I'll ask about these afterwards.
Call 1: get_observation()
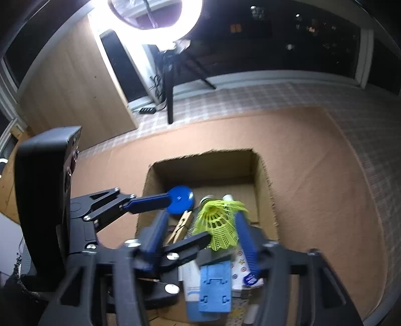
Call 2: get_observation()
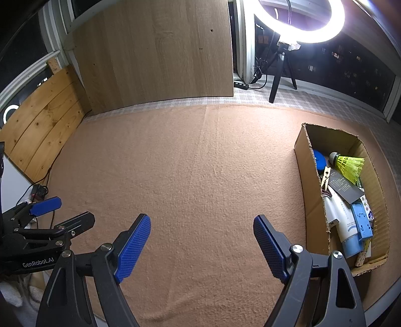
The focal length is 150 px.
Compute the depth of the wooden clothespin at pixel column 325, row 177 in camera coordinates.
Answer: 20.4 cm
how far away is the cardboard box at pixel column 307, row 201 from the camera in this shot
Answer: 20.3 cm
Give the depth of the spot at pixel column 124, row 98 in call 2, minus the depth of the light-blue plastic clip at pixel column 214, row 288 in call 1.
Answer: 31.0 cm
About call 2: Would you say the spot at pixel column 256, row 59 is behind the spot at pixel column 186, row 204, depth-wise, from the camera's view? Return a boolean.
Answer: true
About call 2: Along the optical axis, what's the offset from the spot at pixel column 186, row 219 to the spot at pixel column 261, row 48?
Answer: 12.8 cm
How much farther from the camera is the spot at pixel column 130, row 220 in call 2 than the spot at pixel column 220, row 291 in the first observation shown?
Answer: 10.1 cm
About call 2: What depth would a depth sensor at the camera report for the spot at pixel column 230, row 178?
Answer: 26.0 cm
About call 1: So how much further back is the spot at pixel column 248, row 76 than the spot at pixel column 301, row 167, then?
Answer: 19.1 cm
